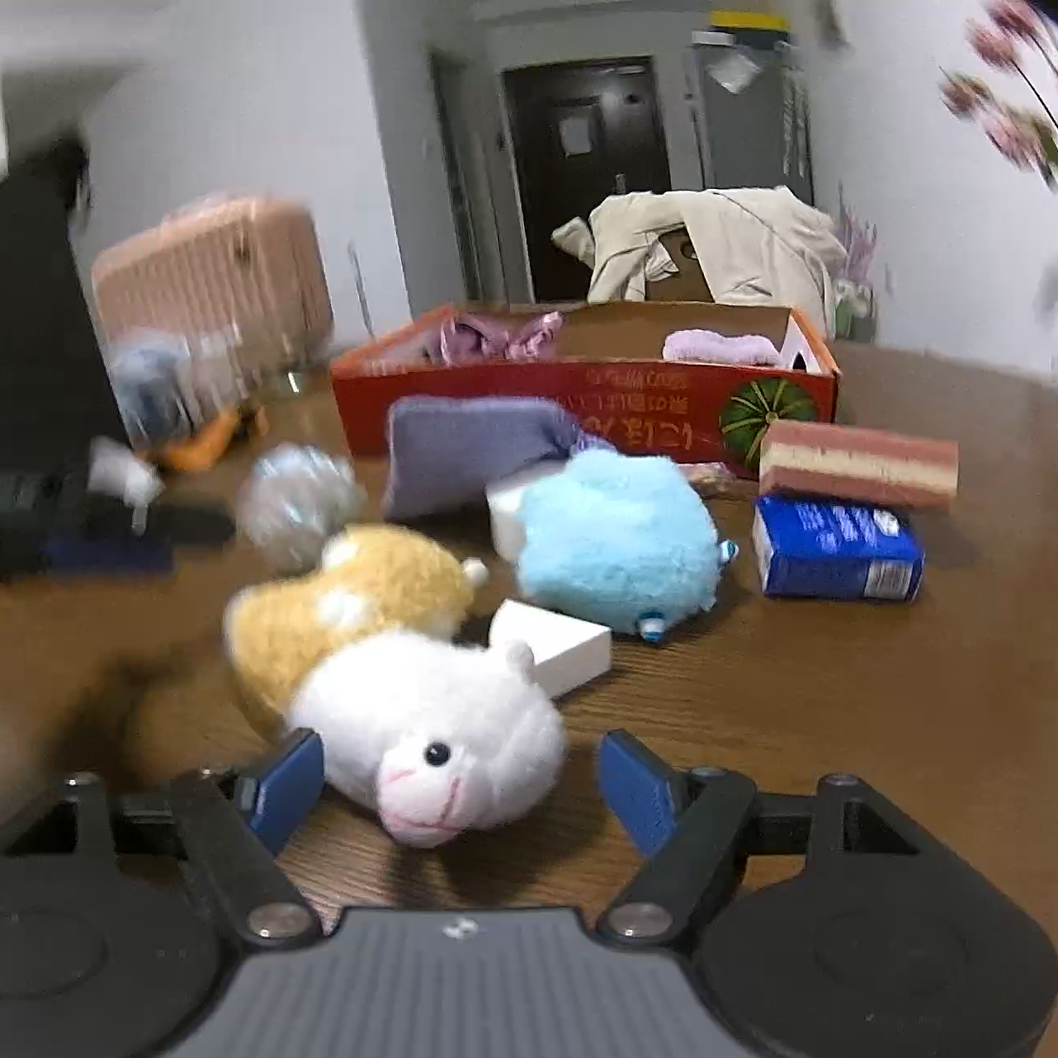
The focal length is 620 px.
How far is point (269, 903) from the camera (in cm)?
5.8
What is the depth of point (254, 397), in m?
0.67
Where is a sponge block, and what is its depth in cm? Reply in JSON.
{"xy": [573, 654], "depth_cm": 21.6}
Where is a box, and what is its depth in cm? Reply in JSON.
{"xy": [824, 549], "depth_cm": 22.7}
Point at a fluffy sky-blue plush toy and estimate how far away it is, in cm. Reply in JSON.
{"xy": [623, 545], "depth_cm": 23.9}
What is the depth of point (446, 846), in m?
0.18
